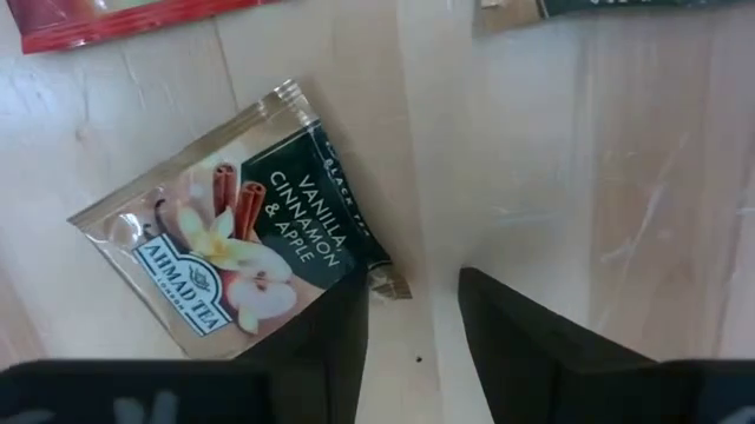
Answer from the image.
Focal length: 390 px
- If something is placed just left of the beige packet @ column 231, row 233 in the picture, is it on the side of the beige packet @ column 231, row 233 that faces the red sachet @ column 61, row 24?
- Yes.
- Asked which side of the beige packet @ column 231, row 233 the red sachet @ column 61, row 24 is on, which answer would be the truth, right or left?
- Left.
